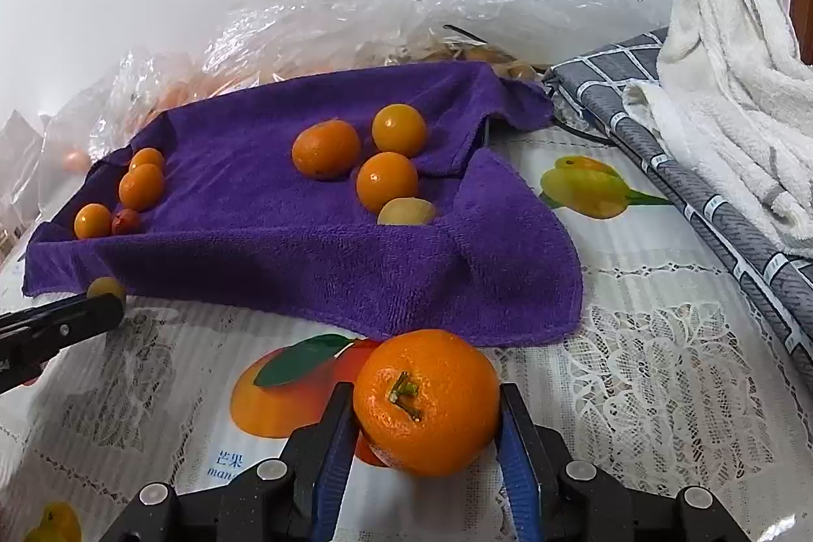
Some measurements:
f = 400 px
Would `dist(the pale yellow fruit at (405, 210)) < dist(the orange at (427, 390))` evaluate to true, with dist measured from the camera? no
Sweeping a ruler's edge bottom-to-top across the picture, which object does it meet first, the orange at (427, 390) or the pale yellow fruit at (405, 210)? the orange
Which of the orange at (427, 390) or the pale yellow fruit at (405, 210) would a wiper moving downward from the image's top border reach sooner? the pale yellow fruit
